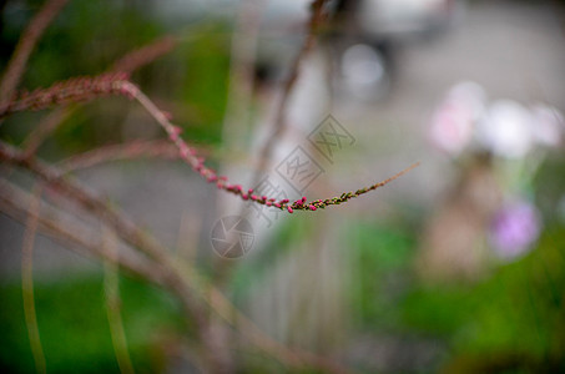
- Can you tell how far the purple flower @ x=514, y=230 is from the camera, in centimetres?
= 69.4
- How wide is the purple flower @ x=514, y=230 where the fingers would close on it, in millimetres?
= 65
